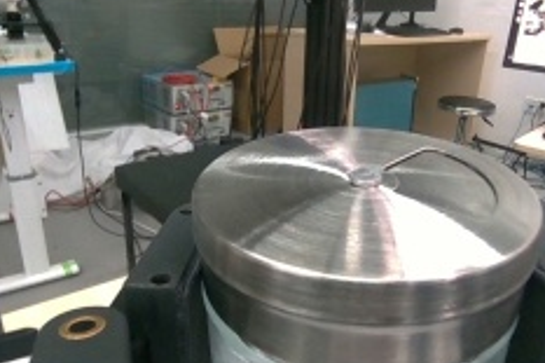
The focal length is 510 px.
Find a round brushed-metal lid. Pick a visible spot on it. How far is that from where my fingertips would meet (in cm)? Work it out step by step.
Where the fingertips would meet: at (336, 235), depth ≈ 11.2 cm
Round brushed-metal lid: at (368, 225), depth ≈ 7.3 cm
Ahead = object depth - fingertip depth = 7.3 - 11.2 = -3.9 cm
Right of the fingertips ≈ 0.2 cm
Down from the fingertips ≈ -0.4 cm
Total distance = √(ahead² + right² + down²) = √((-3.9)² + 0.2² + (-0.4)²) = 3.9 cm
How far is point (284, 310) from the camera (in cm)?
6.7
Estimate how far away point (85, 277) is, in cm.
201.7
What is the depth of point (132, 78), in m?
3.704
